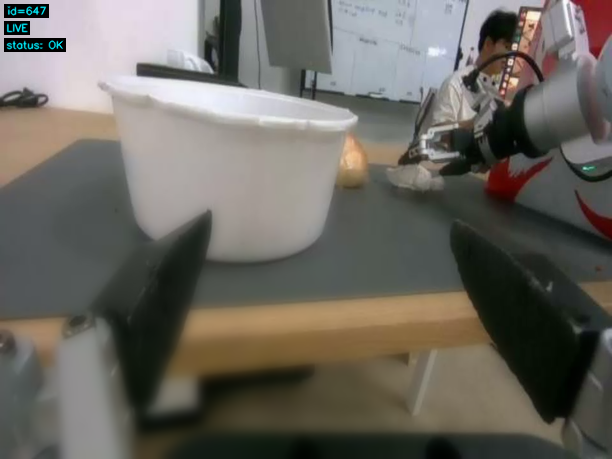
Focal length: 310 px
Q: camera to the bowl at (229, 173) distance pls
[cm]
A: Depth: 21.4 centimetres.
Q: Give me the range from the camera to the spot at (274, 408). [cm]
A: It's 115.0 centimetres away.
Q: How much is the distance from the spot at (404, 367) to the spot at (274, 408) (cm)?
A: About 64.3 centimetres.
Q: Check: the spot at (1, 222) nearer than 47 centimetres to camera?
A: yes
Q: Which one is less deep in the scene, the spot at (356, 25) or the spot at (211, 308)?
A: The spot at (211, 308) is the nearer one.
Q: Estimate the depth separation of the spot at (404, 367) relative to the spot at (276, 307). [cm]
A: 121.3 centimetres more distance.
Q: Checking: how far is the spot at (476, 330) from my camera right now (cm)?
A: 25.7 centimetres, roughly.
